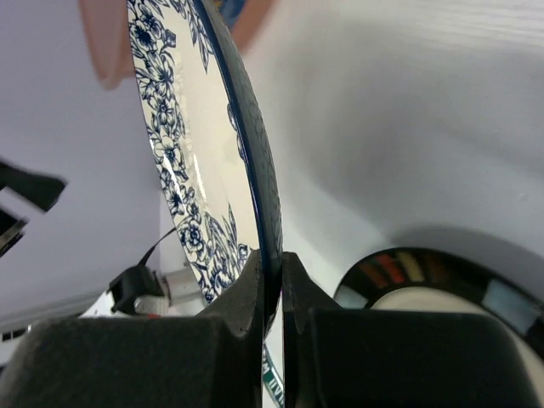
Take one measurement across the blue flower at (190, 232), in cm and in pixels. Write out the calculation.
True size ≈ 2.6 cm
Edge pixels: (188, 221), (194, 251)
Apparent size = √((194 − 188)² + (251 − 221)²) = 31 px
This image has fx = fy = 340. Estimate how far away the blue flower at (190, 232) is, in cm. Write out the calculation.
Distance from the camera = focal length × true size ÷ apparent size = 340 × 2.6 ÷ 31 = 28.5 cm
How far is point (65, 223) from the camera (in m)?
0.756
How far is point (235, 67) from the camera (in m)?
0.112
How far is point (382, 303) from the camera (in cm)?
27.5
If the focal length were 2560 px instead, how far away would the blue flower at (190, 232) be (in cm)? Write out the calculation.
Distance from the camera = focal length × true size ÷ apparent size = 2560 × 2.6 ÷ 31 = 214.7 cm
